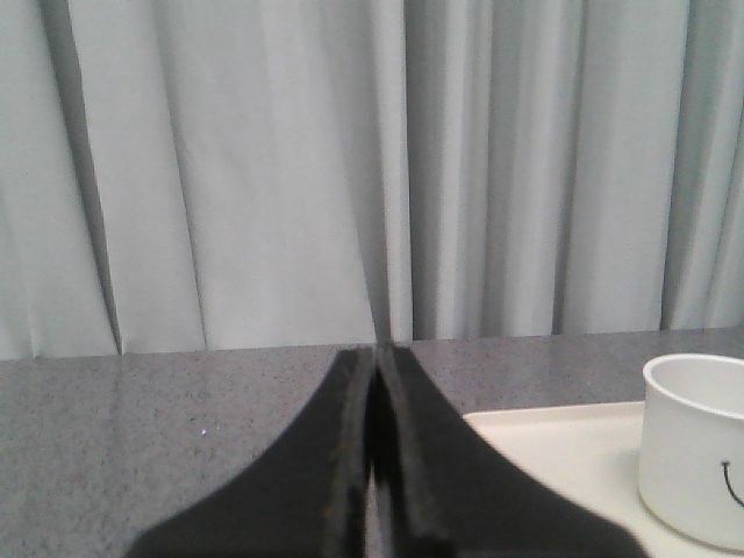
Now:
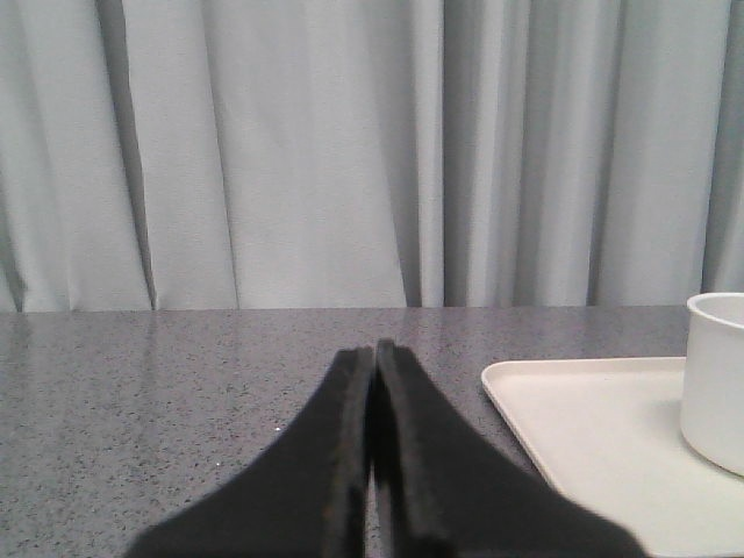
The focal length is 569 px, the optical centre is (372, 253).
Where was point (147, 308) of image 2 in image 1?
[112, 353]
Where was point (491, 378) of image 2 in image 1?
hidden
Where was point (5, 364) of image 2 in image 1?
out of view
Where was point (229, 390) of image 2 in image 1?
[196, 453]
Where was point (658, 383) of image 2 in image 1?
[619, 428]
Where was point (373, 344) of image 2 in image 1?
hidden
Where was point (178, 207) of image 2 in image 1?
[141, 251]
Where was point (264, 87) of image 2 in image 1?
[227, 127]
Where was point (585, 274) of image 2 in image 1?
[550, 302]
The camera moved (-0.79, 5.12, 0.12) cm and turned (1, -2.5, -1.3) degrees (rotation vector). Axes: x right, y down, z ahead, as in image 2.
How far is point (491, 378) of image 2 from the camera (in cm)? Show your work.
Same point in image 1: hidden, so can't triangulate
Depth: about 43.6 cm
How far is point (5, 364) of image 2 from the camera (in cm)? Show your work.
Same point in image 1: out of view, so can't triangulate
Depth: about 47.5 cm
